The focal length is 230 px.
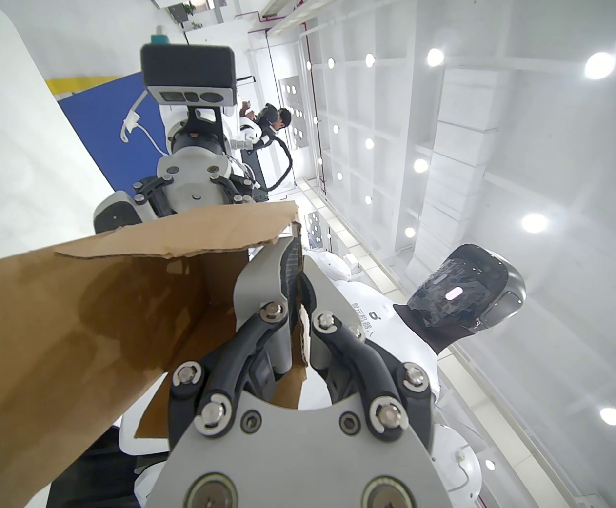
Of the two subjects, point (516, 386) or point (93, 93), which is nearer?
point (93, 93)

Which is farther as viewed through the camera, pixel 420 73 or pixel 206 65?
pixel 420 73

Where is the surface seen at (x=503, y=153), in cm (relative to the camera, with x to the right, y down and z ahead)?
(267.3, -137.7, 316.5)

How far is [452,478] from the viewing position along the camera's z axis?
1.029 feet

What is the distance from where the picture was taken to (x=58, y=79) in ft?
4.635

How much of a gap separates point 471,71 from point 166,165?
4424 mm

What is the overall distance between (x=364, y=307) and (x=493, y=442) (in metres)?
5.662

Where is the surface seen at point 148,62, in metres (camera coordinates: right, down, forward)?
(-0.111, -0.134, 0.150)

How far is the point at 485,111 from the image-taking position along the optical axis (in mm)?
3117

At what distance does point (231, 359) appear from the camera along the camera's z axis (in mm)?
71

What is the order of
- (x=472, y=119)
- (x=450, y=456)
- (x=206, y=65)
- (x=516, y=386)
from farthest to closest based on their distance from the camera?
(x=516, y=386) → (x=472, y=119) → (x=450, y=456) → (x=206, y=65)

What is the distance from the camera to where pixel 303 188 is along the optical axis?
326.74 inches

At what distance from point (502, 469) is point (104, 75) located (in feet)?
26.024

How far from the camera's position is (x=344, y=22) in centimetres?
496.4

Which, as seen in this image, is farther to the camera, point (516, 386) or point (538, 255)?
point (516, 386)

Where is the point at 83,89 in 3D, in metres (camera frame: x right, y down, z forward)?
(-1.824, -1.345, 1.691)

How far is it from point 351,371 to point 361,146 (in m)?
6.619

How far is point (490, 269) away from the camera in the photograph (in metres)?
0.482

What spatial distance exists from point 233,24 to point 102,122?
711.7 centimetres

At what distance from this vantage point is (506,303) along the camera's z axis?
48.4 centimetres

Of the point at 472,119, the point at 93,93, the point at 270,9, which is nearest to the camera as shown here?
the point at 93,93

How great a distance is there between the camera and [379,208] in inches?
238.40

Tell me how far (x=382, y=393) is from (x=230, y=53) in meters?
0.223
